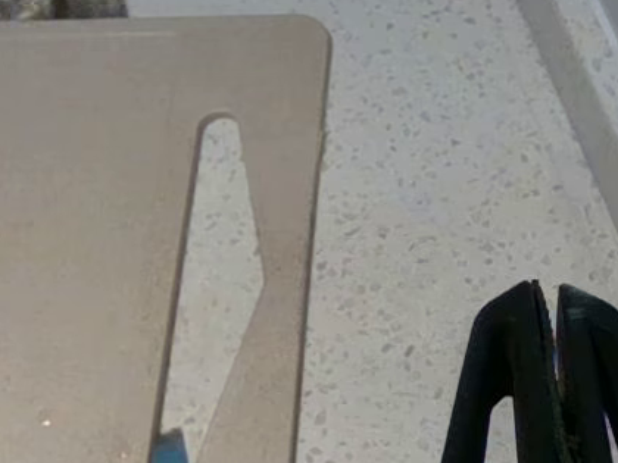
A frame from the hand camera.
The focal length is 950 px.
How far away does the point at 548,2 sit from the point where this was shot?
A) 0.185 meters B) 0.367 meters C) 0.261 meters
B
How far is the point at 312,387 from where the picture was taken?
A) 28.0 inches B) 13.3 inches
B
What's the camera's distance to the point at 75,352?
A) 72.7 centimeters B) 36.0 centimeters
B
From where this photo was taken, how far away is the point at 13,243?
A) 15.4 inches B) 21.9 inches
A
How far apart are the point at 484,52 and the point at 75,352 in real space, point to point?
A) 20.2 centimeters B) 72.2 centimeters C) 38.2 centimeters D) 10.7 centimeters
A
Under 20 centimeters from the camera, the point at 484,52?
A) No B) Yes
A
